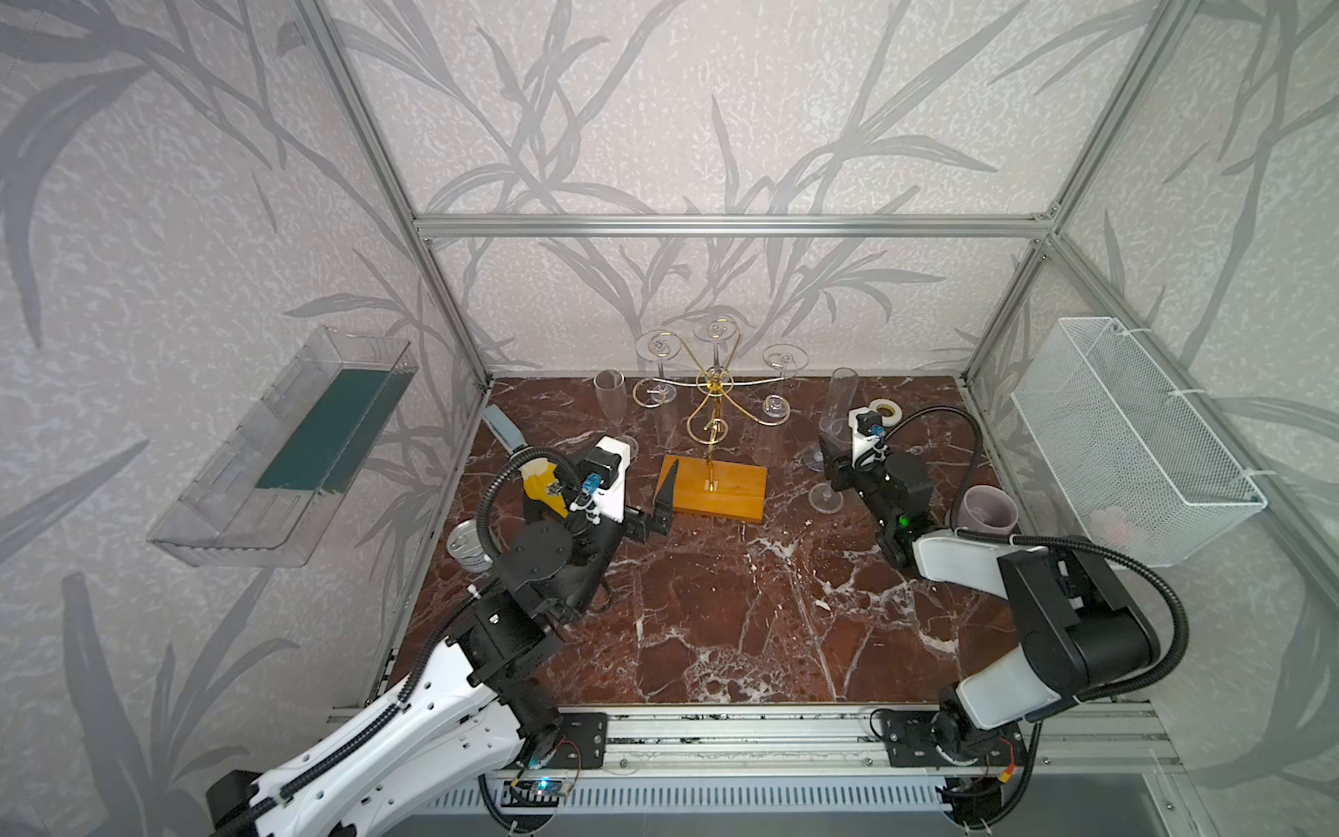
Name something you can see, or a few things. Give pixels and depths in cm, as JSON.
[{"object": "back-right clear wine glass", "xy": [785, 359], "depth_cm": 80.2}, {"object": "back-centre clear wine glass", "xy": [720, 330], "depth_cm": 82.6}, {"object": "aluminium base rail", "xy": [696, 741], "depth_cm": 76.7}, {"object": "white wire basket", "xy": [1167, 485], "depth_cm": 61.6}]
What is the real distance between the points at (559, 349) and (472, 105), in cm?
52.2
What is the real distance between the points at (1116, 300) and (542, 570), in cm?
95.1
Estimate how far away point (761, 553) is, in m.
0.95
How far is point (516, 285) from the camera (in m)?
1.09
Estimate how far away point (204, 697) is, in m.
0.59
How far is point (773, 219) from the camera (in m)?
0.97
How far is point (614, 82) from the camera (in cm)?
80.7
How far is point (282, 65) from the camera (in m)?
0.70
